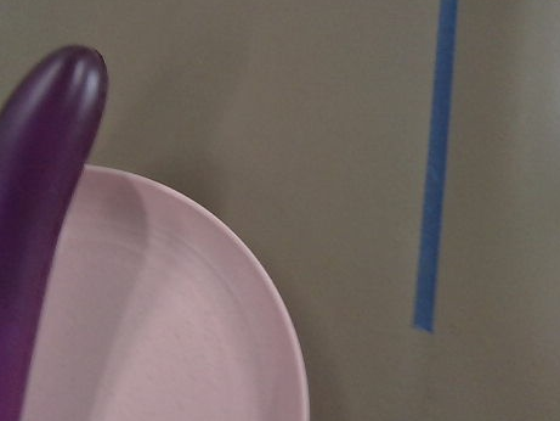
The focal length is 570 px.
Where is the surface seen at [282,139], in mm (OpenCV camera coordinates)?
(1, -39, 305)

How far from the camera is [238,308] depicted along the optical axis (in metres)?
0.269

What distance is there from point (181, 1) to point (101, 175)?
0.400 ft

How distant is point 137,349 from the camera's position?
0.269 metres

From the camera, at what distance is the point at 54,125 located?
8.75 inches

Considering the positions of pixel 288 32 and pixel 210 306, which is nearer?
pixel 210 306

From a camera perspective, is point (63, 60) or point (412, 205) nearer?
point (63, 60)

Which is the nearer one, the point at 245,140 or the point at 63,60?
the point at 63,60

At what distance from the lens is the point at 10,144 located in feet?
0.717

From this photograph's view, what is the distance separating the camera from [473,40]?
32.7 cm

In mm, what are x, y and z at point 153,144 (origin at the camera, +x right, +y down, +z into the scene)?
(-68, -36, 299)

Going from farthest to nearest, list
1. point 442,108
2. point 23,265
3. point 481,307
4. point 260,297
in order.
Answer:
point 442,108 → point 481,307 → point 260,297 → point 23,265

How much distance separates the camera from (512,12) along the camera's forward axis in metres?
0.332

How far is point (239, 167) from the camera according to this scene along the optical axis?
0.300m

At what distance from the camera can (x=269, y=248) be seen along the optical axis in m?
0.291

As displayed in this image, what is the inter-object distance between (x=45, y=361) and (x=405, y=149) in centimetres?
21.1

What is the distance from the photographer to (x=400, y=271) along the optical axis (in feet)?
0.963

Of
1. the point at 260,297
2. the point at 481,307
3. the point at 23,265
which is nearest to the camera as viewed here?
the point at 23,265

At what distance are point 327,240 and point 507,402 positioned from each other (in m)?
0.116

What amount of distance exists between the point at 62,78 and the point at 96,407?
15.0 centimetres

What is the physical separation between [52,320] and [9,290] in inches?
2.20

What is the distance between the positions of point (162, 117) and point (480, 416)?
220 millimetres

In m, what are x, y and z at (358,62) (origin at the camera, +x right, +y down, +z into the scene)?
(0.045, -0.084, 0.319)
